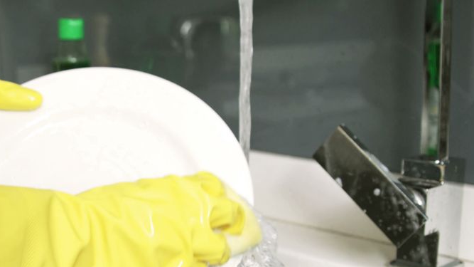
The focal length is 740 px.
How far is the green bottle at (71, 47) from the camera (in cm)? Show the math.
Edge pixels: (71, 17), (71, 69)
Real size ~ 10.0 cm
Size in pixels = 69 - 17 = 52 px
Depth = focal length * real size / size in pixels = 740 * 10.0 / 52 = 142.3 cm
